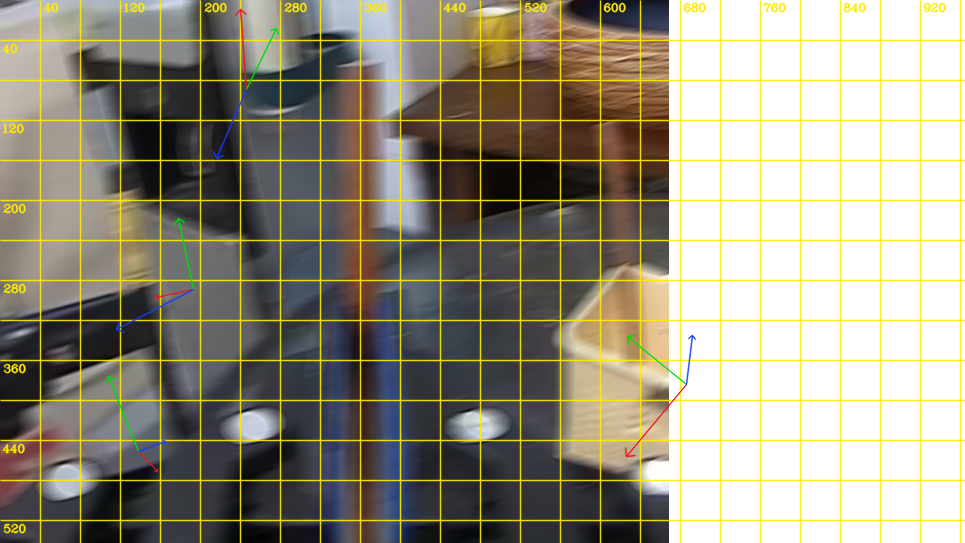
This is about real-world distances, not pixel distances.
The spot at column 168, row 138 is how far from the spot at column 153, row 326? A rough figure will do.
92 cm.
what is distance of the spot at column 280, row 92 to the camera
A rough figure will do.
86 cm.
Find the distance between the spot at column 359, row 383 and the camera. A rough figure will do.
13 cm.
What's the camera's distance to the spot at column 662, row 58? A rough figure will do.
65 cm.
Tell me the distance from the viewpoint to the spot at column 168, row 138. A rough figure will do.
104 cm.
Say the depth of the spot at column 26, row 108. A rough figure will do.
95 cm.
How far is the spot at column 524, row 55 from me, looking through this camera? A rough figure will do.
107 cm.
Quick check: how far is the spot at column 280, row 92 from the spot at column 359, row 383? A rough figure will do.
80 cm.
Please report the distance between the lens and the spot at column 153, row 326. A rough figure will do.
19 cm.
